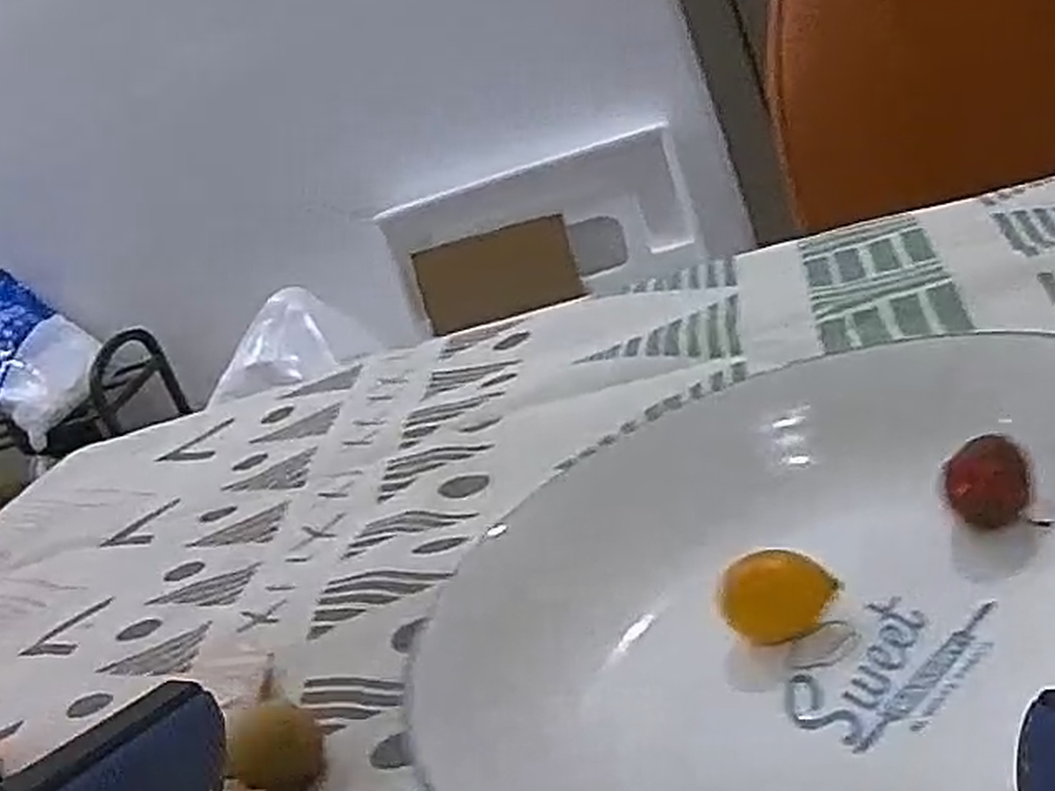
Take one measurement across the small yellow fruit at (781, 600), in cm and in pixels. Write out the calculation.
Physical span: about 2.6 cm
Edges: (725, 570), (819, 621)
Apparent span = sqrt((819 - 725)^2 + (621 - 570)^2) = 107 px
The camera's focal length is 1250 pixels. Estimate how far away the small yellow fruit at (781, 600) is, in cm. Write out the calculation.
Distance from the camera = focal length * physical span / apparent span = 1250 * 2.6 / 107 = 30.4 cm
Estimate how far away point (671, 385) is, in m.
0.472
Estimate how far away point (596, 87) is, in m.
1.753
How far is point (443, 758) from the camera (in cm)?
26.0
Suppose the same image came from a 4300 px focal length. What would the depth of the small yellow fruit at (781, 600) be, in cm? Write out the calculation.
Distance from the camera = focal length * physical span / apparent span = 4300 * 2.6 / 107 = 104.5 cm
